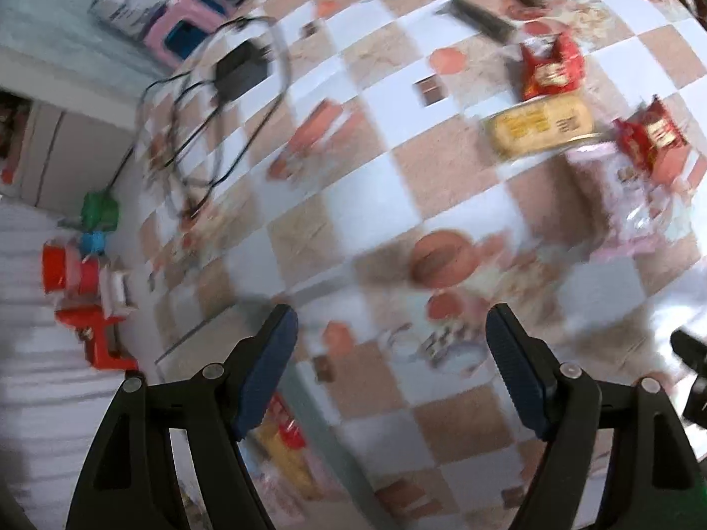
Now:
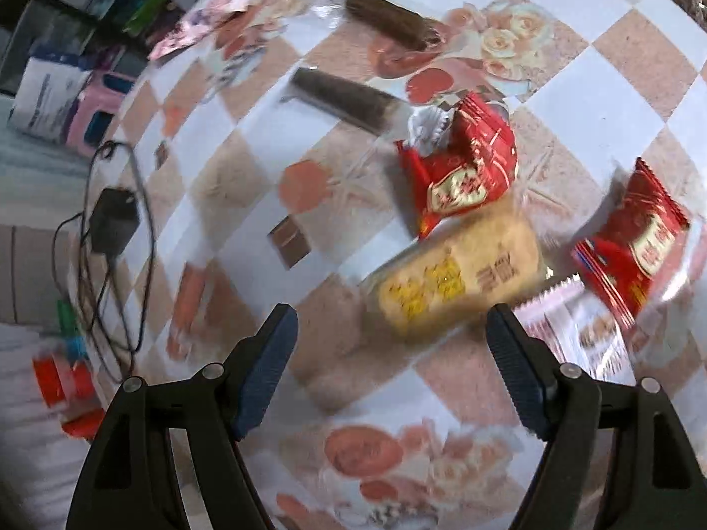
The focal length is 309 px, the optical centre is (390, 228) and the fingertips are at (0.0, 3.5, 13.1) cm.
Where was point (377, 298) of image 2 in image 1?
[493, 124]
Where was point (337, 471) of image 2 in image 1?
[412, 282]
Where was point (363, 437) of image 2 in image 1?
[449, 242]
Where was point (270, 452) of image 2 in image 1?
[348, 263]
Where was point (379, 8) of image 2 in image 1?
out of view
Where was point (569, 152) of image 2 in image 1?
[614, 84]
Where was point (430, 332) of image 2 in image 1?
[525, 150]
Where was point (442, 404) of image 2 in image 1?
[520, 216]
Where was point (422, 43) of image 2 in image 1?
[536, 6]
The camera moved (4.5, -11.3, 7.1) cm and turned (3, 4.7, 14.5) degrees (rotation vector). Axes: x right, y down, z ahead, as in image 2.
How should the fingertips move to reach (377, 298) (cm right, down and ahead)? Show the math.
Match in image 1: (493, 124)
Lens distortion: too large to triangulate
Depth: about 14.4 cm
Right of the camera = (x - centre x) * depth / focal length = (377 - 390) * 14.4 / 309 = -0.6 cm
Down from the camera = (y - centre y) * depth / focal length = (298 - 228) * 14.4 / 309 = 3.3 cm
From the fingertips = (right, down, depth) - fingertips = (-0.6, 3.3, 14.4) - (0.0, 3.5, 13.1) = (-0.6, -0.2, 1.3) cm
Between the fingers? maybe
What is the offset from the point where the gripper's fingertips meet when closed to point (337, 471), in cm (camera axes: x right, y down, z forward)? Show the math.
Match in image 1: (412, 282)
Lens distortion: too large to triangulate
Depth: about 15.6 cm
Right of the camera: about -3.6 cm
Down from the camera: about 16.2 cm
From the fingertips = (right, down, depth) - fingertips = (-3.6, 16.2, 15.6) - (0.0, 3.5, 13.1) = (-3.6, 12.7, 2.5) cm
Between the fingers? no
